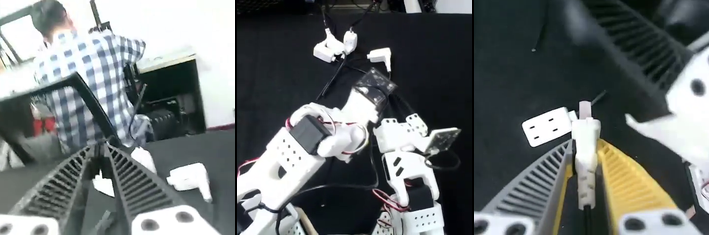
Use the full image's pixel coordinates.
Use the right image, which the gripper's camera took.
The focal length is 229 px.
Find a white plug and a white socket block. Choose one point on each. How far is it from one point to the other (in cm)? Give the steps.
White plug: at (586, 136), depth ≈ 12.5 cm
White socket block: at (545, 126), depth ≈ 25.5 cm
Difference in the image plane ≈ 4.8 cm
Depth difference = 25.5 − 12.5 = 13.0 cm
Straight-line distance = √(difference in the image plane² + depth difference²) = √(4.8² + 13.0²) = 13.9 cm
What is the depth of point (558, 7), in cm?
27.8
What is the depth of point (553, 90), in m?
0.27
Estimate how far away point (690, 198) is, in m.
0.27
